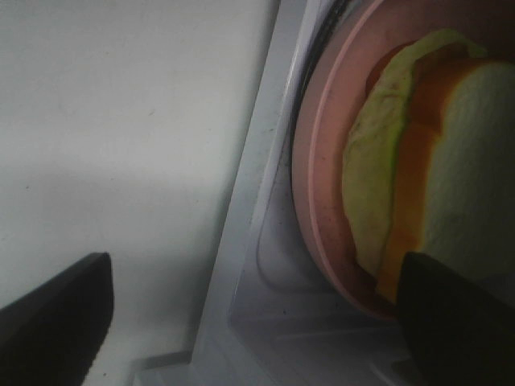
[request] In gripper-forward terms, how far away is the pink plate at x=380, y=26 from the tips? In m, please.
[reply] 0.132 metres
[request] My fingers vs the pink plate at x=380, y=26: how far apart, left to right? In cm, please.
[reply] right: 6.9 centimetres
